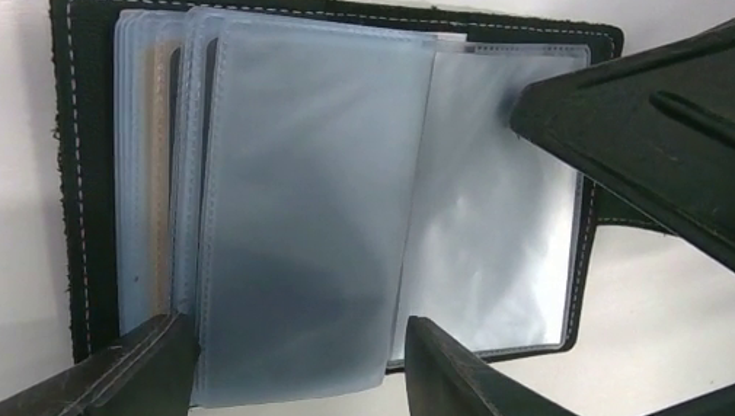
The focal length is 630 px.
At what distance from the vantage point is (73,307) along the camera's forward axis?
13.8 centimetres

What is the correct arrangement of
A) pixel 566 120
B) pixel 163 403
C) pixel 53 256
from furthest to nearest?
pixel 566 120, pixel 53 256, pixel 163 403

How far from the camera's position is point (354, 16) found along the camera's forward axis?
155 millimetres

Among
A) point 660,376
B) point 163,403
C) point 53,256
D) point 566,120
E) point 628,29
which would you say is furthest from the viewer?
point 660,376

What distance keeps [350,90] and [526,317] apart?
10.0 centimetres

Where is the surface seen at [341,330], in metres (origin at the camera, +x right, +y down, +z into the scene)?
(-0.007, 0.032, 0.161)

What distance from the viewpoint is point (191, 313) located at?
14.3cm

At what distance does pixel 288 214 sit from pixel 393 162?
0.093 ft

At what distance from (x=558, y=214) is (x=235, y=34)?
0.11 meters

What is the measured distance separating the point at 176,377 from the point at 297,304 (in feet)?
0.12

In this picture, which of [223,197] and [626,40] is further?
[626,40]

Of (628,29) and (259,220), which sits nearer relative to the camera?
(259,220)

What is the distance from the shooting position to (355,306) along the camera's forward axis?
0.527 ft

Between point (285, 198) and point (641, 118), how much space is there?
0.09 meters

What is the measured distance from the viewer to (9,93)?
0.13 metres

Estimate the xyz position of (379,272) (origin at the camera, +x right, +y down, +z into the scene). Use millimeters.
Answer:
(3, 17, 161)

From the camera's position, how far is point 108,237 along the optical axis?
0.14 metres

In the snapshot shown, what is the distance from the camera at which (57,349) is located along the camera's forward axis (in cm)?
14.3

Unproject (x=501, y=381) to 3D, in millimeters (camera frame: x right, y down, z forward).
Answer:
(21, 28, 100)

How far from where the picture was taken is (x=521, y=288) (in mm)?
197

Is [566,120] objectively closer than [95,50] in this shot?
No

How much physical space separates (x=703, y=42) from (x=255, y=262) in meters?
0.11

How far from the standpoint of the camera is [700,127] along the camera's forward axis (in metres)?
0.15
